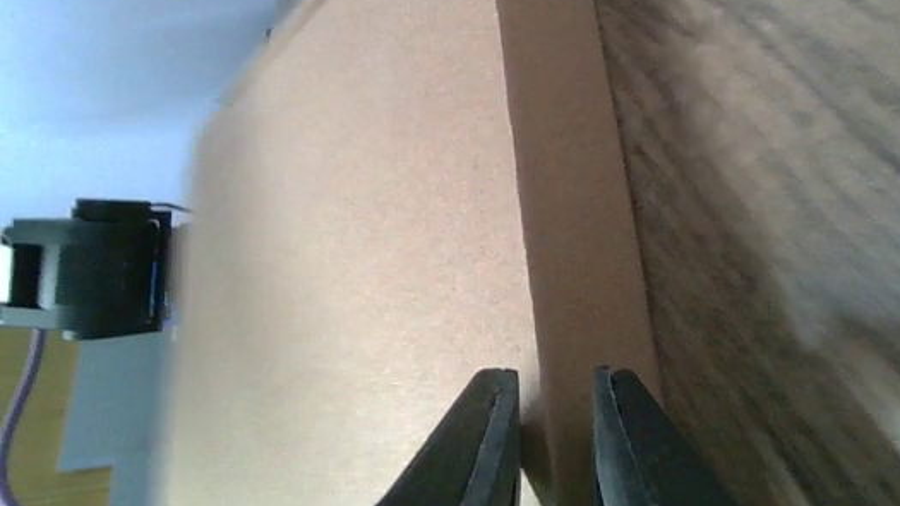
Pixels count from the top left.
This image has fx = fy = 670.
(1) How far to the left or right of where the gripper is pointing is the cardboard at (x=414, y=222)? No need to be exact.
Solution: 1 inch left
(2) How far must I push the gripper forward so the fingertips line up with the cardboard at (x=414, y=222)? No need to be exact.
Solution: around 2 inches
